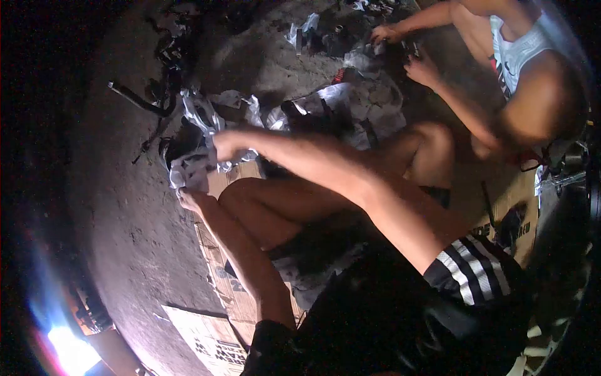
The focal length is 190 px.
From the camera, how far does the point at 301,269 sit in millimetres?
460

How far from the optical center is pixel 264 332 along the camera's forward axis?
26.7cm

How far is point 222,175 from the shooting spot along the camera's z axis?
651mm

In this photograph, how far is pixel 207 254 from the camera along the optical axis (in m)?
0.688

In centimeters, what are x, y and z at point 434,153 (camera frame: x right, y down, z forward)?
(33.1, -9.5, 40.9)

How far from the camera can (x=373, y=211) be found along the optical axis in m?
0.231

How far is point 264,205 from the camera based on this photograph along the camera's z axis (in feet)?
1.472

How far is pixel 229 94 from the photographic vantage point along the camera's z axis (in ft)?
2.082

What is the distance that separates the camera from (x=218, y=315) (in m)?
0.729

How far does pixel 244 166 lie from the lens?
64.0cm

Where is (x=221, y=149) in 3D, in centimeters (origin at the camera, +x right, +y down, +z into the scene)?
(-16.7, -8.1, 34.9)

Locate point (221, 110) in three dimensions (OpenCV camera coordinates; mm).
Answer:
(-323, -305, 645)

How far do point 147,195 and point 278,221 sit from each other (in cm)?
78.0
